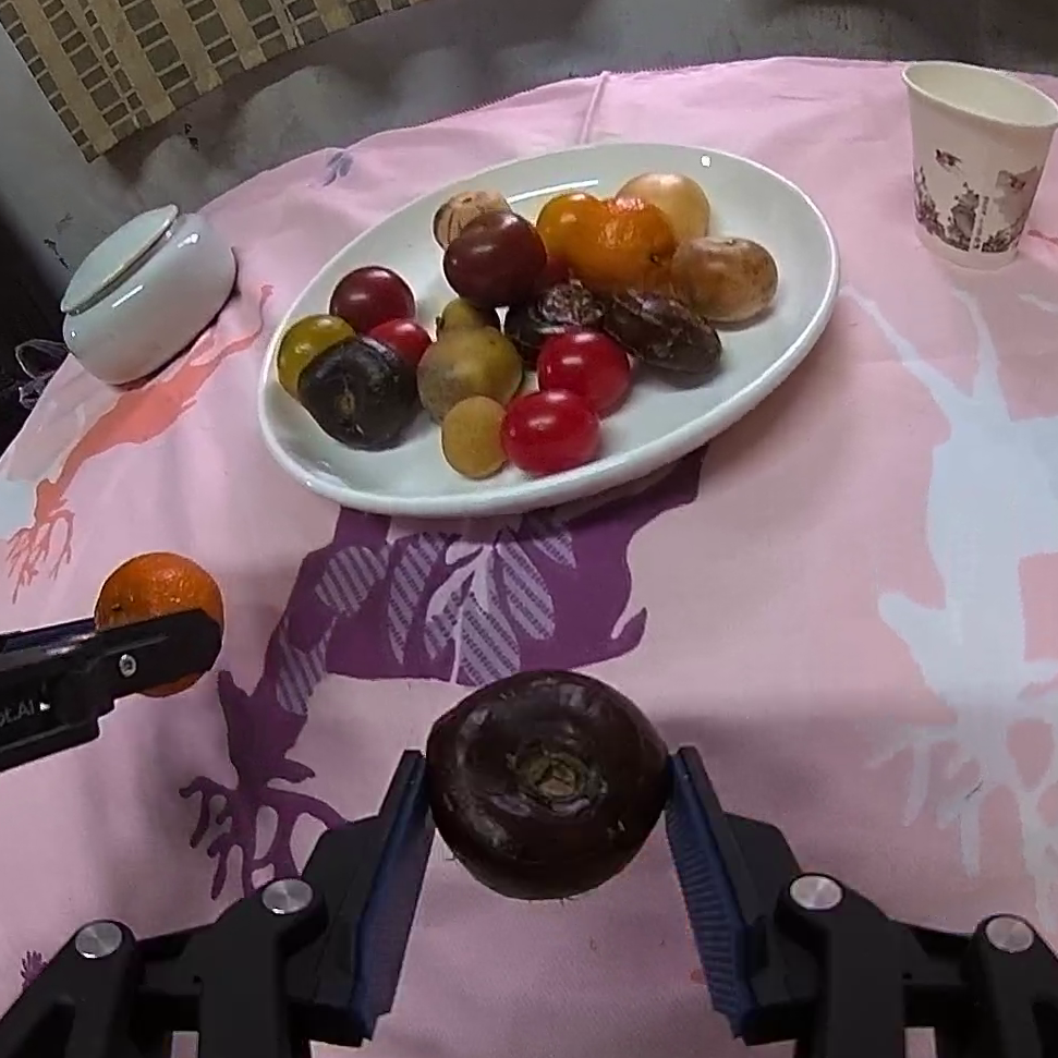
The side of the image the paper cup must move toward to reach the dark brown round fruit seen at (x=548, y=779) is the left.
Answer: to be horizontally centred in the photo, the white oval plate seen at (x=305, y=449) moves right.
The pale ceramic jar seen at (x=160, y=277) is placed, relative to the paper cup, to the left in this shot.
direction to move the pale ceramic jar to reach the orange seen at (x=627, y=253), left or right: right
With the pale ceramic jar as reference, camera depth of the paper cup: closer.
